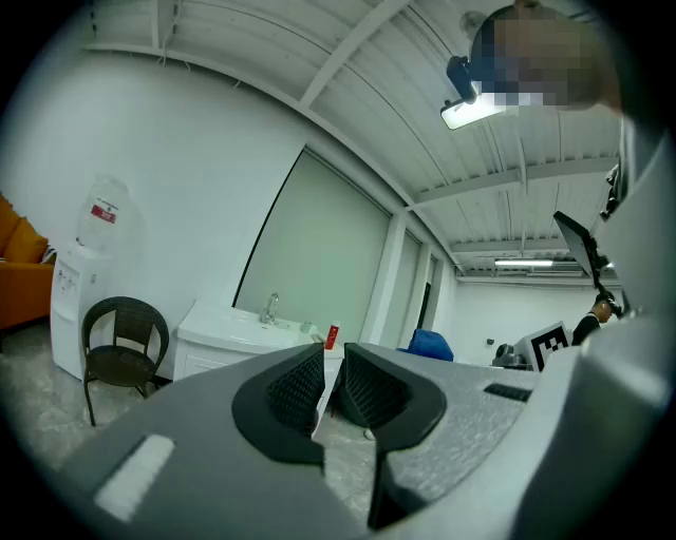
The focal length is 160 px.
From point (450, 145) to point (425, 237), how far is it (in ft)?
5.613

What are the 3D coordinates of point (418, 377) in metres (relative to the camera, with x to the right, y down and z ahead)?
(0.037, 0.051, 0.059)

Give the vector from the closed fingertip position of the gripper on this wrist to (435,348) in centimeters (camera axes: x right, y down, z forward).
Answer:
(12.6, 5.8, 7.1)

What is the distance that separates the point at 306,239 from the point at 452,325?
12.885 feet

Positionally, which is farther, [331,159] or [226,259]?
[331,159]

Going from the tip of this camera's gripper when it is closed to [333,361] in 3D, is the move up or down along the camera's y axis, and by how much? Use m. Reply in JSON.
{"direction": "down", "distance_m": 0.584}

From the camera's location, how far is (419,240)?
2860 millimetres

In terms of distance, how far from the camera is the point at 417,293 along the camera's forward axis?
2591mm

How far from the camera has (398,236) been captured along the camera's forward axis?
2.211 metres

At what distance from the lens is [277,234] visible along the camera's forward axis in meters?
1.420

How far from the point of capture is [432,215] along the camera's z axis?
238.8 cm

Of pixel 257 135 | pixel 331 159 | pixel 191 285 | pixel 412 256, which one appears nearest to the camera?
pixel 191 285

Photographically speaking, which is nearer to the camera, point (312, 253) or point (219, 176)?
point (219, 176)

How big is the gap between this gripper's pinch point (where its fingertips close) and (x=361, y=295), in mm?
1952

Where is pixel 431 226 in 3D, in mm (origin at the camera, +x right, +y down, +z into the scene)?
(1625, -681, 2449)

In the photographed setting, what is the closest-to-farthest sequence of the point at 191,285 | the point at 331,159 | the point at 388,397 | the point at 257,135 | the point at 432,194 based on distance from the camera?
the point at 388,397
the point at 191,285
the point at 257,135
the point at 331,159
the point at 432,194

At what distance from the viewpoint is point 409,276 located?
8.672ft

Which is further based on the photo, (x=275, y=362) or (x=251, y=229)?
(x=251, y=229)

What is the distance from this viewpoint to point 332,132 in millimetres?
1405

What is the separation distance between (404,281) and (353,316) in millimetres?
1173

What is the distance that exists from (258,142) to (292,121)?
0.501 metres

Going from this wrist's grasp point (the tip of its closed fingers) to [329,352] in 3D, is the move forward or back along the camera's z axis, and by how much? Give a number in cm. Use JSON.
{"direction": "forward", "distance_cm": 83.6}

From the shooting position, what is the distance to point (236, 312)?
105.3 centimetres

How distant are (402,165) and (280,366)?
2.316 meters

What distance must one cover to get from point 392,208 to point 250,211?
6.277ft

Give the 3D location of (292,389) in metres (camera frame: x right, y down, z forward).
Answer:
(-0.023, 0.065, 0.069)

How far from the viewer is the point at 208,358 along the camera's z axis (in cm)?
56.6
